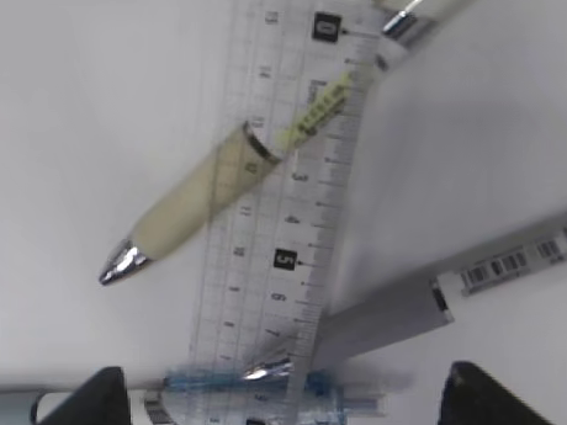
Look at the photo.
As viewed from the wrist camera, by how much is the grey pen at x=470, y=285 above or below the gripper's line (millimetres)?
10 millimeters up.

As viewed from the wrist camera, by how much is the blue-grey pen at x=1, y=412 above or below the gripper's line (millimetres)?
36 millimeters down.

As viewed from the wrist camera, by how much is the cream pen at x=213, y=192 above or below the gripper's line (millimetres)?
31 millimeters up.

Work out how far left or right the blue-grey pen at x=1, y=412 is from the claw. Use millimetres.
77 millimeters to the left.

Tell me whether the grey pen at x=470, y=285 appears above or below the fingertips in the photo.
Above.

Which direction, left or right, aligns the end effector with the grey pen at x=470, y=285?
Right.

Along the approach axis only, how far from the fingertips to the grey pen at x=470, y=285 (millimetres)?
Roughly 23 millimeters.

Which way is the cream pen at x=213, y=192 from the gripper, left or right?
Left.

